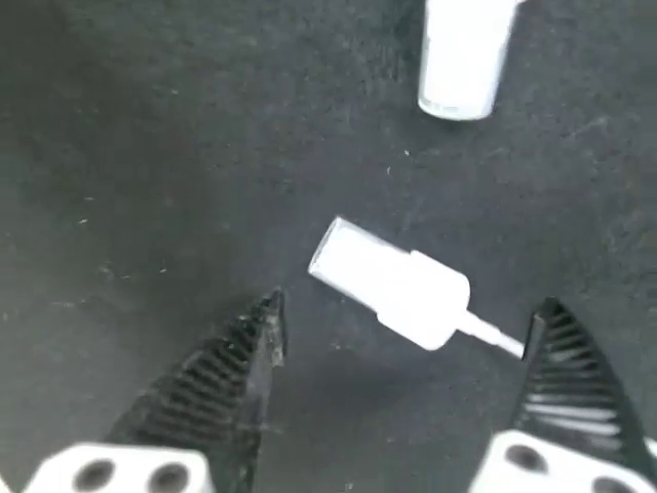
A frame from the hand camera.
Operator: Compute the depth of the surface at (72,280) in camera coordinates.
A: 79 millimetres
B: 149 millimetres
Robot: B: 149 millimetres
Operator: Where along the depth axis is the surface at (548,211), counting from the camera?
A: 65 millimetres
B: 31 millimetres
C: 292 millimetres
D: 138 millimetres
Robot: D: 138 millimetres
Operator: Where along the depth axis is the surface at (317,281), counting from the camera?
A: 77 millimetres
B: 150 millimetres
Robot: B: 150 millimetres
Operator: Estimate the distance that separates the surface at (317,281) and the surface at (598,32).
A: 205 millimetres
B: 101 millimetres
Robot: B: 101 millimetres
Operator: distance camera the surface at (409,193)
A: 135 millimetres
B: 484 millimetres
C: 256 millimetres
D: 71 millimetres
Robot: A: 135 millimetres
